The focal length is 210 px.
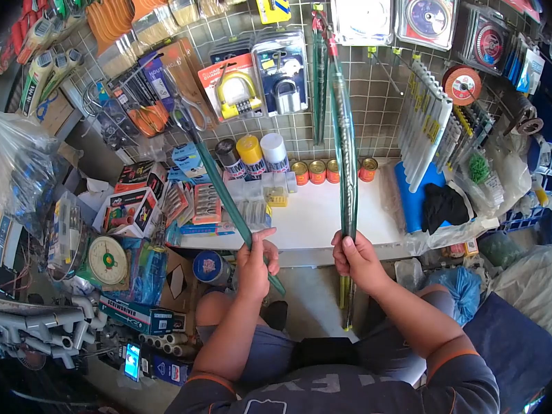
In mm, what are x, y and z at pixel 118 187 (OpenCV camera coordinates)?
(-601, -71, 645)

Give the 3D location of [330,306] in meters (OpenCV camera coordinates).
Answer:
(0.232, 0.428, 0.822)

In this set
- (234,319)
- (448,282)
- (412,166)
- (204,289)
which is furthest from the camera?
(204,289)

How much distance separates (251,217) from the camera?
0.633 metres

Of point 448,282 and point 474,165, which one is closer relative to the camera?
point 474,165

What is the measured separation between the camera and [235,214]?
0.388 metres

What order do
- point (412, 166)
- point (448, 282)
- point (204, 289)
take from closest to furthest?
1. point (412, 166)
2. point (448, 282)
3. point (204, 289)

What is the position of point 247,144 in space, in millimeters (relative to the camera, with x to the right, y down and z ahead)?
(-78, -170, 561)

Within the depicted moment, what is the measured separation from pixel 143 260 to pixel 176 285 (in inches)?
7.13

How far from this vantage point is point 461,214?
0.478 meters

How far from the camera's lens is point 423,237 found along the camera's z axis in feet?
1.723

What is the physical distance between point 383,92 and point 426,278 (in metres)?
0.658

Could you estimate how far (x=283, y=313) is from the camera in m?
0.830

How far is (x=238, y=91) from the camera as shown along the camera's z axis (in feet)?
1.238

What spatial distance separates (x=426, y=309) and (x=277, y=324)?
0.659m

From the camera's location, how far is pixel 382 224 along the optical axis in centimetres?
60.7

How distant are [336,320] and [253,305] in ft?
1.916

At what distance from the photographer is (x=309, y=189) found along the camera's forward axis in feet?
2.302

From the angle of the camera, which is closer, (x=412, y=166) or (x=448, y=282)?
(x=412, y=166)

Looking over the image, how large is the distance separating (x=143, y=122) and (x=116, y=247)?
0.368 m

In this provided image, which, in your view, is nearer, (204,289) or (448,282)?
(448,282)

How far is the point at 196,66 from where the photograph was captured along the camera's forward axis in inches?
14.97

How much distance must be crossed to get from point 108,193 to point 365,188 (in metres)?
0.941
